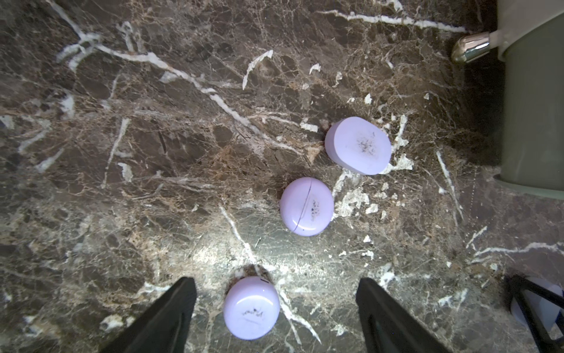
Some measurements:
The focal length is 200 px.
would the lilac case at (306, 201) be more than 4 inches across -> No
